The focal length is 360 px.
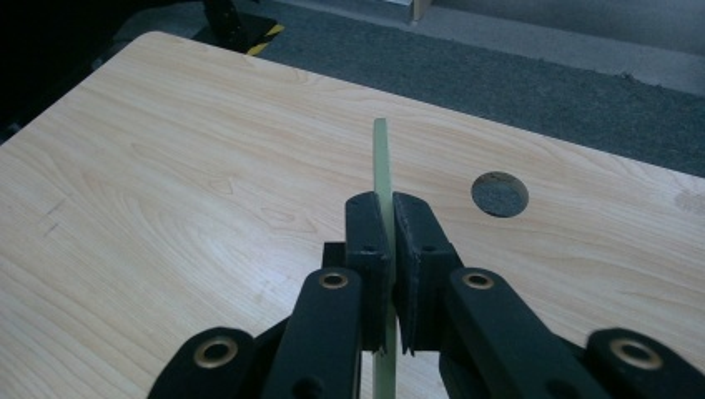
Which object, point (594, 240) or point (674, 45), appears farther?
point (674, 45)

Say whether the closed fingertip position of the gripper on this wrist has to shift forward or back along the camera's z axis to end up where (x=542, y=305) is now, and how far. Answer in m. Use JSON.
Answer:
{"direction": "forward", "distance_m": 0.157}

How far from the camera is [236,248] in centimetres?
32.6

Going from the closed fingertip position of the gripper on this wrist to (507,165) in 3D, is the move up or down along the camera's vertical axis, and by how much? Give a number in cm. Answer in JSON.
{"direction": "up", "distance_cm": 3.8}

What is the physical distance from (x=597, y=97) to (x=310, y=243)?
121.5 cm

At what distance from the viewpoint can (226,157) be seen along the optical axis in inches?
15.24

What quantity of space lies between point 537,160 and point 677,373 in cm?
32.4

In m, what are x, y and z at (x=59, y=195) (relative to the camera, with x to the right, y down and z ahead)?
(-0.314, -0.004, 0.384)

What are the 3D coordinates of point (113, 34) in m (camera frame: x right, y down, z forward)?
(-0.955, -0.663, 1.438)

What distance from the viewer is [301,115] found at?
0.409 metres

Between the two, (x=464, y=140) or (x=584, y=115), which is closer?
(x=464, y=140)

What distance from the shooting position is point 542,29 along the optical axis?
4.413 ft

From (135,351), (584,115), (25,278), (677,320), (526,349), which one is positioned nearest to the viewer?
(526,349)

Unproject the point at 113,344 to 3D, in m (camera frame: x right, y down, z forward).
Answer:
(-0.193, 0.119, 0.291)

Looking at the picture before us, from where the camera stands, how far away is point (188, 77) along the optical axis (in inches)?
18.46

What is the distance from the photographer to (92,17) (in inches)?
52.51

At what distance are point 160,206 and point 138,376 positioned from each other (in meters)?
0.157

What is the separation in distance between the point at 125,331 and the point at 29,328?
3.54 inches

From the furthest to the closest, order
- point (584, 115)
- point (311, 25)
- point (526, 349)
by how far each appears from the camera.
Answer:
point (311, 25)
point (584, 115)
point (526, 349)

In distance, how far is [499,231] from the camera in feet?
1.007

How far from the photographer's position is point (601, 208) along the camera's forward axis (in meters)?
0.308

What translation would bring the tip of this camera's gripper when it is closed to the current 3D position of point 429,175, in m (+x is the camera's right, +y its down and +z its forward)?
(0.066, -0.029, 0.233)

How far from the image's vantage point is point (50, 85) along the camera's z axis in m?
1.253

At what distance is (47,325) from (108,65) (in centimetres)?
36.5

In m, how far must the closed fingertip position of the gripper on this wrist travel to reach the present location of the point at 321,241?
0.213

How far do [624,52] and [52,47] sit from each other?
196.0 cm
